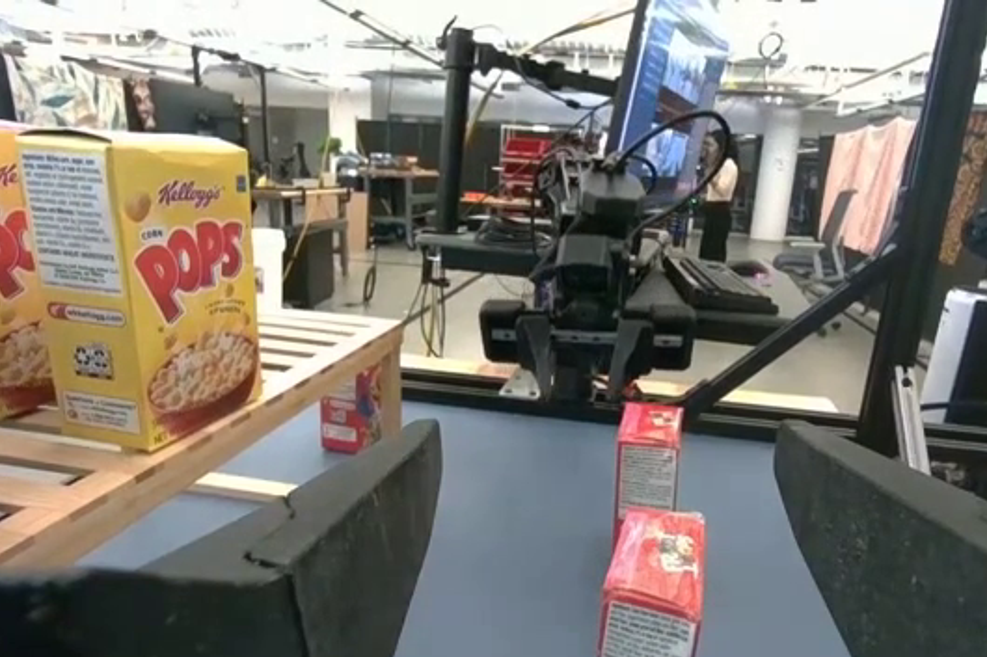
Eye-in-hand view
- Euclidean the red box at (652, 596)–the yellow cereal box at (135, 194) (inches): 10.2
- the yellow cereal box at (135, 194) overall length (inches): 4.8
